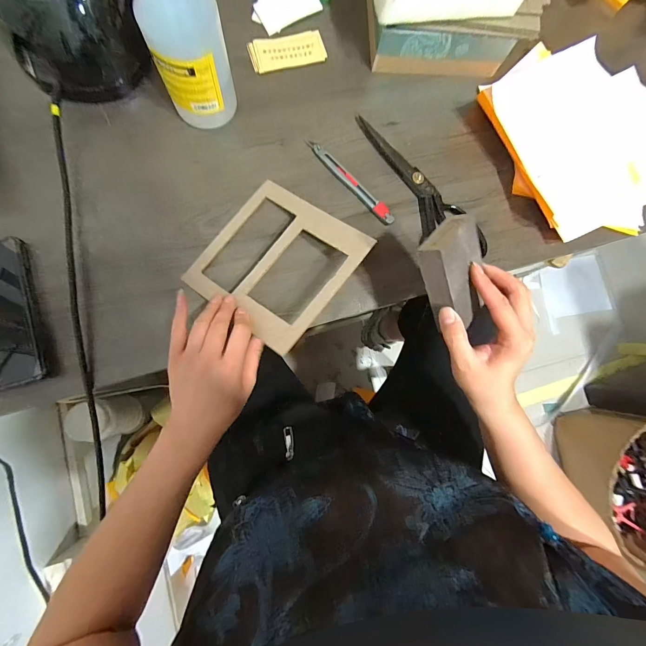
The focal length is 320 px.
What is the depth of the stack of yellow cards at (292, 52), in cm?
44.1
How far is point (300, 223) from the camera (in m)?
0.378
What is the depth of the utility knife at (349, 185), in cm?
42.4
